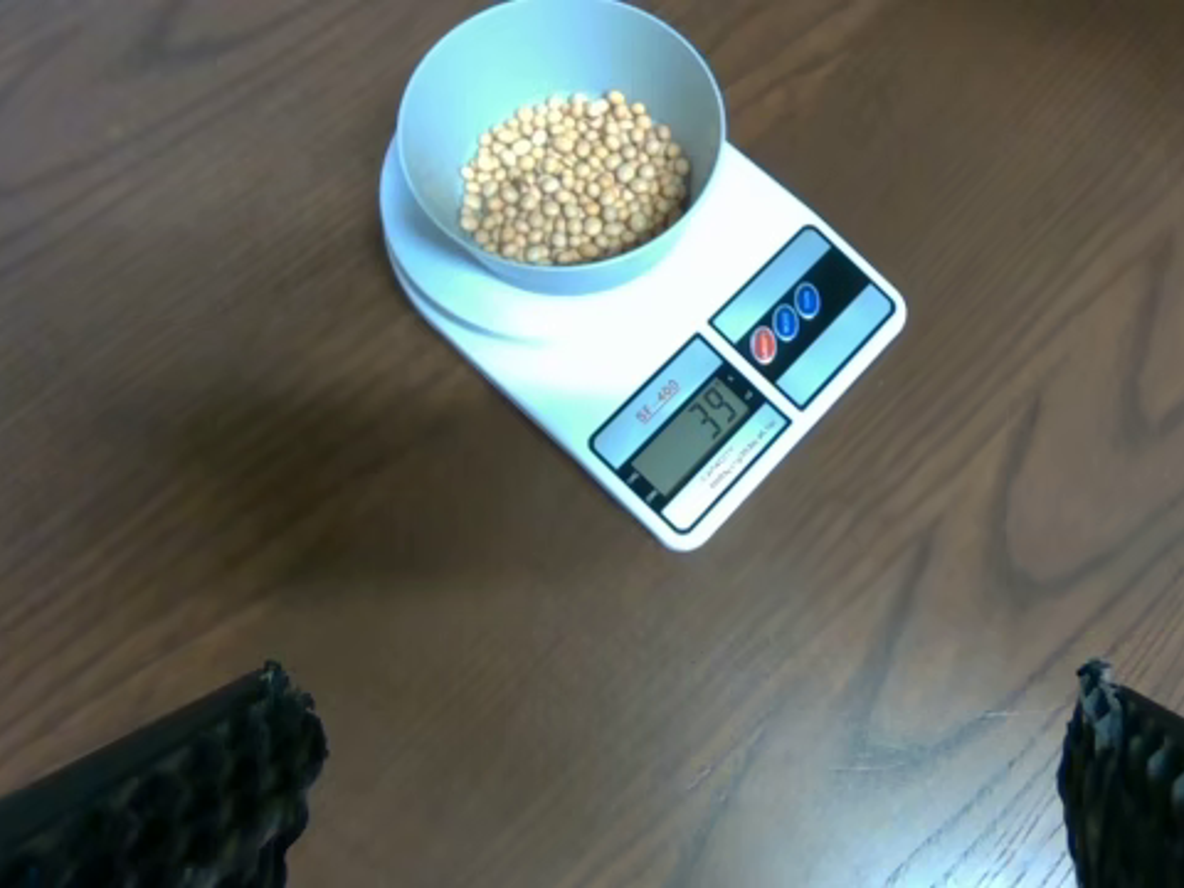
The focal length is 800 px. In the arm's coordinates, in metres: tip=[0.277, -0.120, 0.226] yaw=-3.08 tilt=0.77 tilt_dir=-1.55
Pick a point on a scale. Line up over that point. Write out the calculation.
Scale: at (677, 373)
Going straight down, the gripper lands at: (669, 710)
Offset right in the picture ≈ 0.000 m
Offset up in the picture ≈ 0.134 m
Picture right, in the arm's axes = (cos(yaw), sin(yaw)) = (cos(-3.08), sin(-3.08)) = (-0.998, -0.062)
Picture up, in the arm's axes = (-sin(yaw), cos(yaw)) = (0.062, -0.998)
Move = offset right · picture right + offset up · picture up = 0.000 · (-0.998, -0.062) + 0.134 · (0.062, -0.998) = (0.008, -0.134) m
Target = tip + move = (0.277, -0.120) + (0.008, -0.134) = (0.285, -0.254) m
Length of the move = √(0.008² + (-0.134)²) = 0.134 m
Lined up before the move (within 0.02 m)? 0.134 ≥ 0.02, so no
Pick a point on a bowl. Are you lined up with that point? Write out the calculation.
Bowl: at (534, 50)
Going straight down, the gripper lands at: (669, 710)
Offset right in the picture ≈ -0.061 m
Offset up in the picture ≈ 0.253 m
Picture right, in the arm's axes = (cos(yaw), sin(yaw)) = (cos(-3.08), sin(-3.08)) = (-0.998, -0.062)
Picture up, in the arm's axes = (-sin(yaw), cos(yaw)) = (0.062, -0.998)
Move = offset right · picture right + offset up · picture up = -0.061 · (-0.998, -0.062) + 0.253 · (0.062, -0.998) = (0.077, -0.249) m
Target = tip + move = (0.277, -0.120) + (0.077, -0.249) = (0.354, -0.369) m
Length of the move = √(0.077² + (-0.249)²) = 0.261 m
Lined up (within 0.02 m)? 0.261 ≥ 0.02, so no
